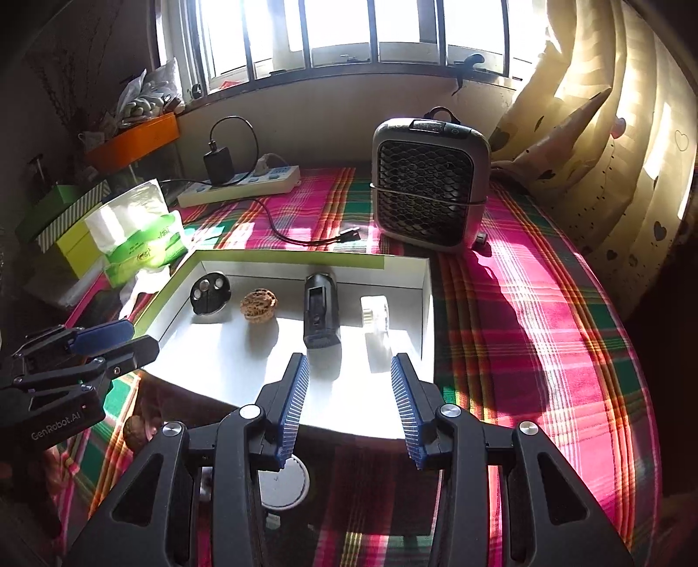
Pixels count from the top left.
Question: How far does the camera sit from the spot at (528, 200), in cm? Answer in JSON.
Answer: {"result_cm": 37.3}

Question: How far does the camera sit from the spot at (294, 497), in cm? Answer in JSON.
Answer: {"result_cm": 10.2}

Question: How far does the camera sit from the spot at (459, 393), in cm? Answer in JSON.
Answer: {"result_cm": 16.4}

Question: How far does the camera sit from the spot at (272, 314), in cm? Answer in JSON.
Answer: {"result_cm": 21.9}

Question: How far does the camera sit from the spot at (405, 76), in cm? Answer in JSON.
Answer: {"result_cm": 38.9}

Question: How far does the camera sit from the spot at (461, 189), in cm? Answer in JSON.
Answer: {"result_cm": 21.0}

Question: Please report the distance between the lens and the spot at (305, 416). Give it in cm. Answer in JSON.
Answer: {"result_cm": 16.2}

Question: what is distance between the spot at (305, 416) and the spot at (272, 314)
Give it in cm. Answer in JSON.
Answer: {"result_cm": 9.2}

